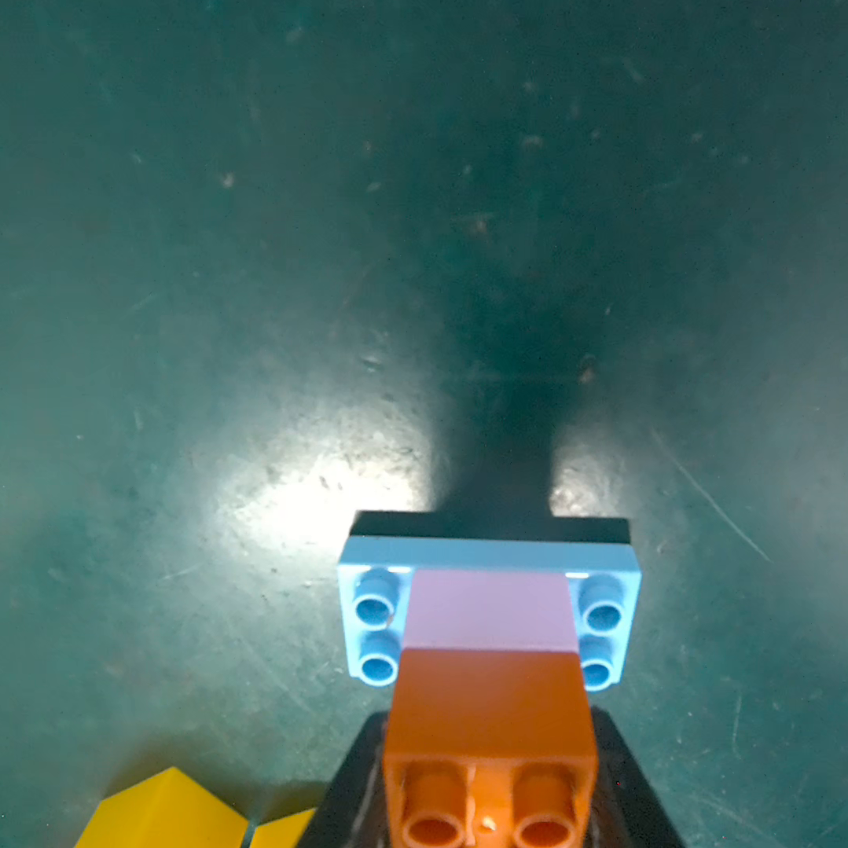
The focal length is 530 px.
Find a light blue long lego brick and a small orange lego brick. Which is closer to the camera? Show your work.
Light blue long lego brick: at (380, 559), depth ~ 10.4 cm
Small orange lego brick: at (490, 750), depth ~ 7.6 cm
Compare the depths: 7.6 < 10.4
Answer: small orange lego brick
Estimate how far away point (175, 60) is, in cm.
7.2
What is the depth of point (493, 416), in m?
0.096
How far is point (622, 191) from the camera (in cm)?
7.9
